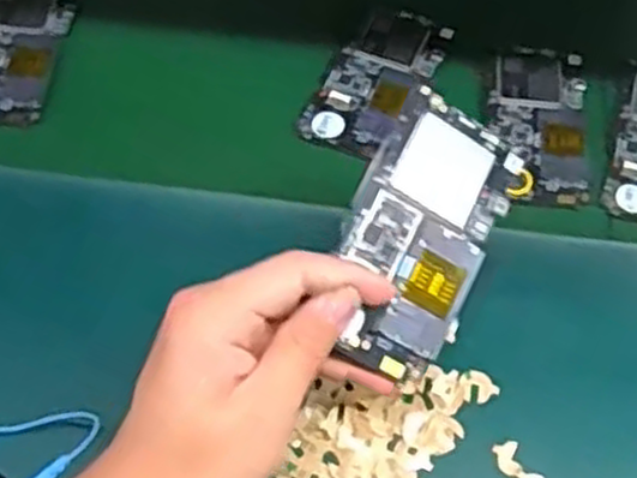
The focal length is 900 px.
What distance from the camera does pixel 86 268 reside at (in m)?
0.50

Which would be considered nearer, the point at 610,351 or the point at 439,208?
the point at 439,208

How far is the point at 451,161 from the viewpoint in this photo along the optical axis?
1.364 ft

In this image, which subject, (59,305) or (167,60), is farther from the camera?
(167,60)

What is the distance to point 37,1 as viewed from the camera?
1.925 feet

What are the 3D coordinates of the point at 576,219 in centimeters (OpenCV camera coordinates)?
(15.4, -1.2, 52.8)

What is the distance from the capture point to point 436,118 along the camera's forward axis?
0.41 meters

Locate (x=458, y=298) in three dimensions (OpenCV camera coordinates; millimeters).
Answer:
(65, 27, 411)

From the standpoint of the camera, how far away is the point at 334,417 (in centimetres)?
45.4

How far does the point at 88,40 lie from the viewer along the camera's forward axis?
0.59m

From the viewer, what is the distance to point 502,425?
457 millimetres

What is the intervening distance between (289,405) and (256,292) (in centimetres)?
4.8

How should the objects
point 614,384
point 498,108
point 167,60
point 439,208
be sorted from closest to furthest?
1. point 439,208
2. point 614,384
3. point 498,108
4. point 167,60

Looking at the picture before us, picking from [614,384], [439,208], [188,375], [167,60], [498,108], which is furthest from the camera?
[167,60]

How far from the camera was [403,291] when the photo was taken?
0.40 metres

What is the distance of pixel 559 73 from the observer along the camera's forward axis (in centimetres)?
57.9

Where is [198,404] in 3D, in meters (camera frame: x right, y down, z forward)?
(-0.046, 0.064, 0.352)

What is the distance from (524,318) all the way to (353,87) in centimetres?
19.1

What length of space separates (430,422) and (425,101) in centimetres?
16.2

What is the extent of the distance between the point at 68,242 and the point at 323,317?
189mm

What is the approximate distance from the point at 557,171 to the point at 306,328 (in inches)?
9.27

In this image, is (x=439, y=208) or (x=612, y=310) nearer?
(x=439, y=208)

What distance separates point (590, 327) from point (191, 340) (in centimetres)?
22.9
